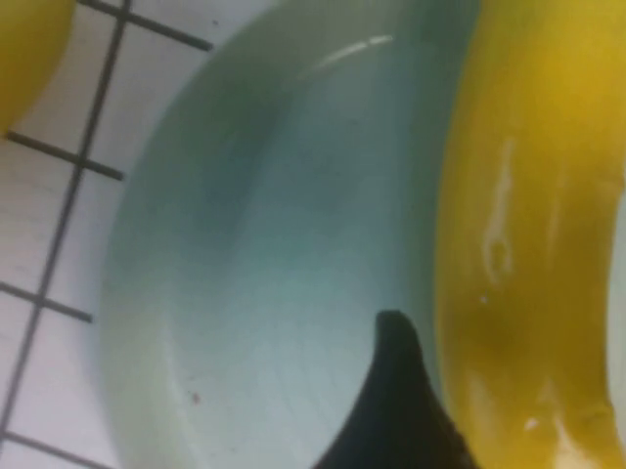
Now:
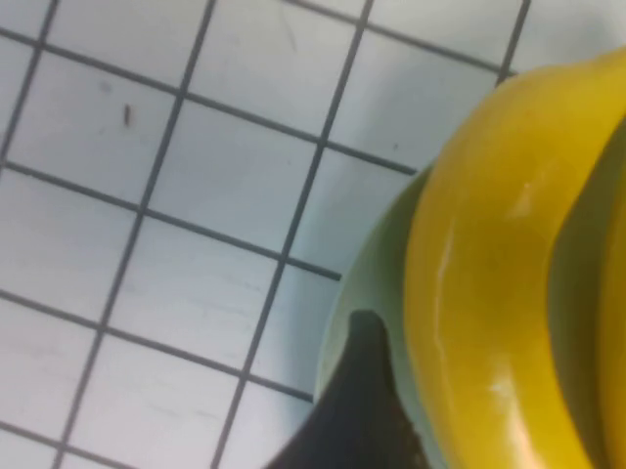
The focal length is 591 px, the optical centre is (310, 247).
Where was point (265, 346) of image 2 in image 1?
[62, 263]
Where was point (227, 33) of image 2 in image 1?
out of view
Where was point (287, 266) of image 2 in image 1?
[85, 169]
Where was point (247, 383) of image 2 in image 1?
[45, 309]
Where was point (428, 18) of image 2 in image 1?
out of view
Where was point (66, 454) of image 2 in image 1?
out of view
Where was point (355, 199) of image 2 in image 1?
[165, 90]
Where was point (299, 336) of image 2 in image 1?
[102, 253]
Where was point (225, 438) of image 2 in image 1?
[19, 366]
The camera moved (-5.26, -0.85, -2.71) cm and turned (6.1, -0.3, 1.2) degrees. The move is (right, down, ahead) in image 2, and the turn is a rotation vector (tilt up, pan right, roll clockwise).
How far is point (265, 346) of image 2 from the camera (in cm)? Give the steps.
In image 1: (62, 263)
Lens distortion: small
Corrected for the turn = (62, 263) rotated by (-6.1, 0.3, -1.2) degrees = (64, 332)
Disparity in x = 64 - 265 = -201 px
Pixels from centre = 64 - 310 = -246 px
Depth = (focal length * move right - pixels from centre * move ahead) / disparity = (591 * (-5.26) - (-246) * (-2.71)) / (-201) = (-3108.66 - 666.66) / (-201) = -3775.32 / (-201) = 18.8 cm
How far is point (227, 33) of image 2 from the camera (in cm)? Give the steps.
In image 1: out of view, so can't triangulate
Estimated depth ~ 19.1 cm
